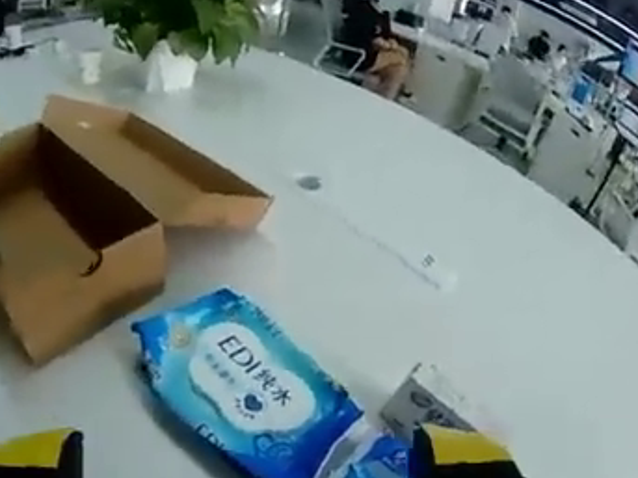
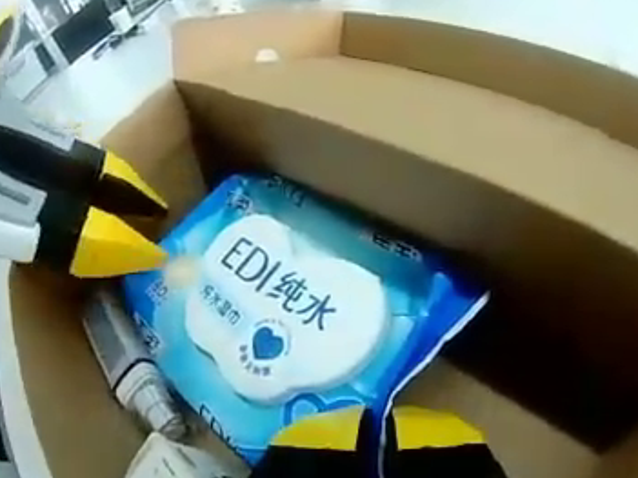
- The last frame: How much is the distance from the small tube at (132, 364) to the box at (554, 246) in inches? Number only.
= 7.5
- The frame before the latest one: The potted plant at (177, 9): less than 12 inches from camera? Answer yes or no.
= No.
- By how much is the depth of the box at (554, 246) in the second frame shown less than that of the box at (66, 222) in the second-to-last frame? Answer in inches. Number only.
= 12.3
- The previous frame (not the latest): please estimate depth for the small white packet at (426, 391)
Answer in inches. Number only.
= 11.1
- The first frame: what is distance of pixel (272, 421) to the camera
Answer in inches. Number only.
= 10.3
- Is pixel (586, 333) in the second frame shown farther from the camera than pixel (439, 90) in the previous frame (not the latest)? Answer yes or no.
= No.
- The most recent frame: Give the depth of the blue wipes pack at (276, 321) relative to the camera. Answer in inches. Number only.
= 6.1
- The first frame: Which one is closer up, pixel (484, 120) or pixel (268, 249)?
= pixel (268, 249)
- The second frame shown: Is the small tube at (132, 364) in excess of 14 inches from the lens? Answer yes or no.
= No.
